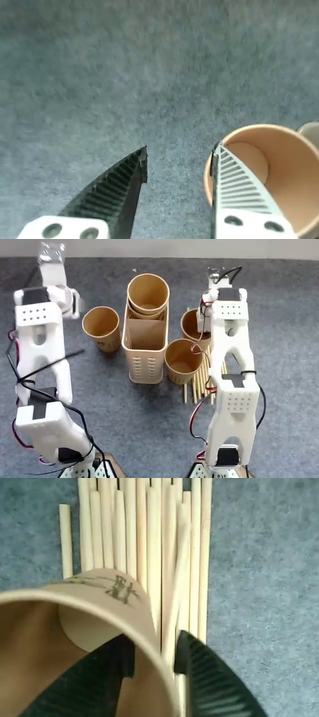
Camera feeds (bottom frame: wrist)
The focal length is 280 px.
distance from camera to the spot at (x=213, y=501)?
1: 8.1 cm
2: 16.2 cm
2
How far is the spot at (x=241, y=595) from where the picture was taken?
1: 17.9 cm
2: 12.3 cm
1
Is the spot at (x=143, y=492) less than 30 cm from the camera?
1: No
2: Yes
2
Which lies at the greater depth: the spot at (x=311, y=705) or the spot at (x=92, y=564)?
1: the spot at (x=311, y=705)
2: the spot at (x=92, y=564)
1
checking depth order, the spot at (x=289, y=654) or the spot at (x=204, y=662) nearer the camera?
1: the spot at (x=289, y=654)
2: the spot at (x=204, y=662)
2
What is the true 3D distance from the spot at (x=241, y=595) to the spot at (x=311, y=705)?
1: 17.2 cm
2: 10.1 cm
2
